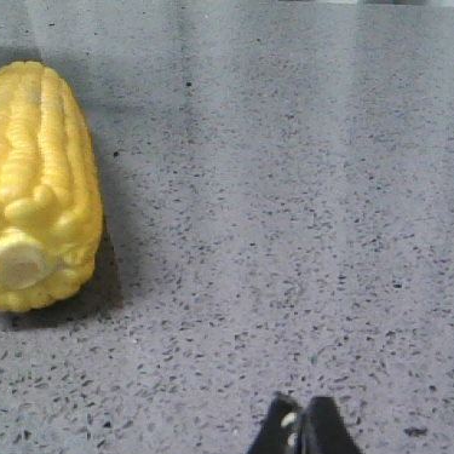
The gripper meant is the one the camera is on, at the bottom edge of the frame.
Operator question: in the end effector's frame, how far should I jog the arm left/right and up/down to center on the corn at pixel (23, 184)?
Left: 8.1 cm / up: 3.5 cm

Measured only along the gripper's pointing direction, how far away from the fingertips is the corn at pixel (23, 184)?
7.6 cm

